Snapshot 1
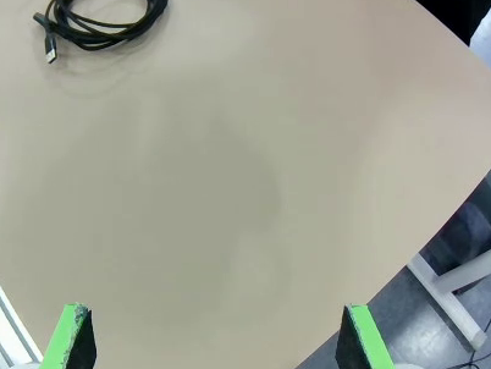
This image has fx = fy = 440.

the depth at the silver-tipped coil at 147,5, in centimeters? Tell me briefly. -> Roughly 47.5cm.
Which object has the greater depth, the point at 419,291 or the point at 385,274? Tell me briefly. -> My answer is the point at 419,291.
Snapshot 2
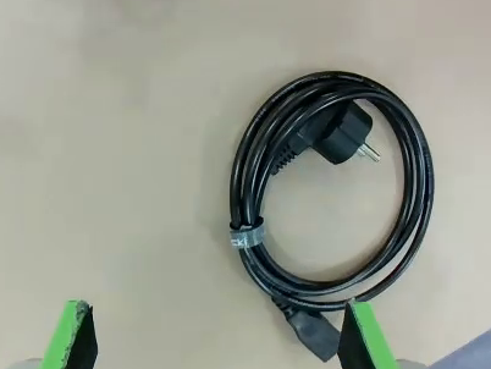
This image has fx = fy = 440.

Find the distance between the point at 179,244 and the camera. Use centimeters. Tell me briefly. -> That's 25.9cm.
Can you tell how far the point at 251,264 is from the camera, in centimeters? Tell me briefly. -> Its depth is about 25.8cm.
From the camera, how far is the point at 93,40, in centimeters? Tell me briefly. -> I'd say 22.4cm.
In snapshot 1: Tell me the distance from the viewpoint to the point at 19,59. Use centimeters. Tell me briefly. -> It's 43.1cm away.
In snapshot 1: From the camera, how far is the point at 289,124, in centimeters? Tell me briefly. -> Depth: 42.8cm.
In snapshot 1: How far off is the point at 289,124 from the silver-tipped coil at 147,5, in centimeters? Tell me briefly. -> Roughly 22.1cm in a straight line.
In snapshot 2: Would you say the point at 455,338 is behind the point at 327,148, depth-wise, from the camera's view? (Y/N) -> Y
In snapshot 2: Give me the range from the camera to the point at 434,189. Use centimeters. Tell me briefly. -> The camera is 29.7cm from the point at 434,189.
